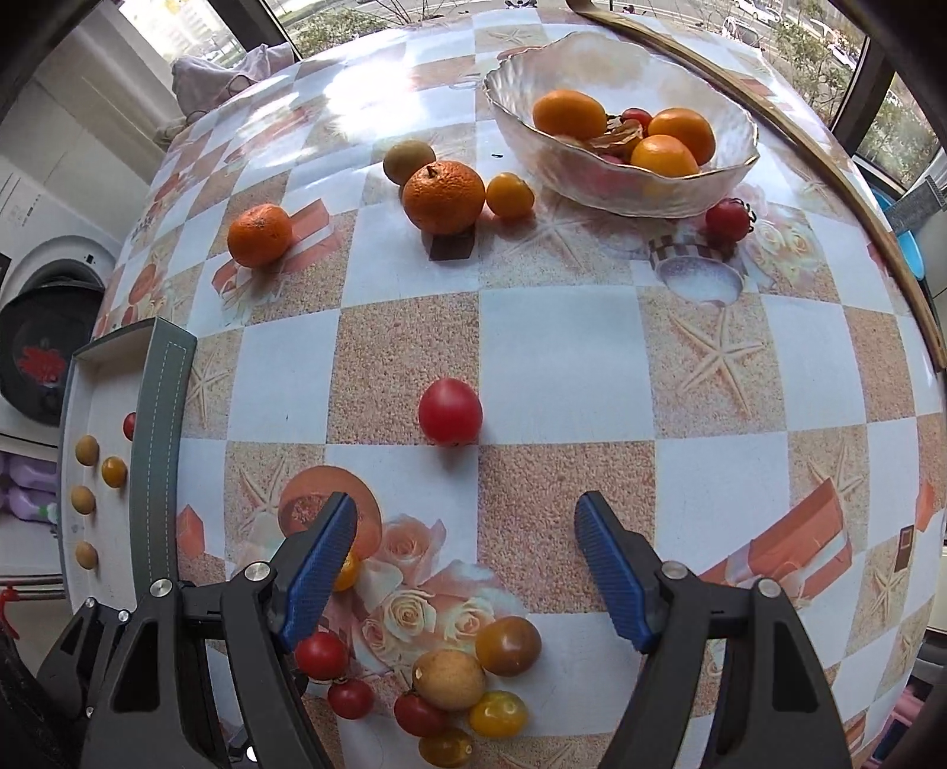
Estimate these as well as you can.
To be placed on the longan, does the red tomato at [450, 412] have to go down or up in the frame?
up
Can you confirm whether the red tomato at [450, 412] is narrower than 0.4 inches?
no
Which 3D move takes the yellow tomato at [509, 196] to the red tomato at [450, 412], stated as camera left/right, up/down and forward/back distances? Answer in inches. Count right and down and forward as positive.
[-0.9, 3.6, -0.7]
